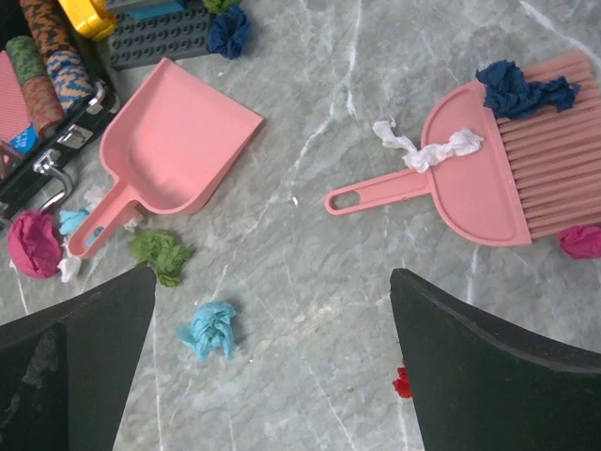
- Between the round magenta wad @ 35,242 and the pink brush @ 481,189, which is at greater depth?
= round magenta wad
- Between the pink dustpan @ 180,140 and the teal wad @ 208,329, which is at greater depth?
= pink dustpan
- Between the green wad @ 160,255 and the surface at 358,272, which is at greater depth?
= green wad @ 160,255
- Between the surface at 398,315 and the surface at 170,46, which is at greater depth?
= surface at 170,46
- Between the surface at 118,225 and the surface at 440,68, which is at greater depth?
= surface at 118,225
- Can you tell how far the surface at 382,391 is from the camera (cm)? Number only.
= 29.8
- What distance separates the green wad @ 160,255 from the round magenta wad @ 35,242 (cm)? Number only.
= 16.1
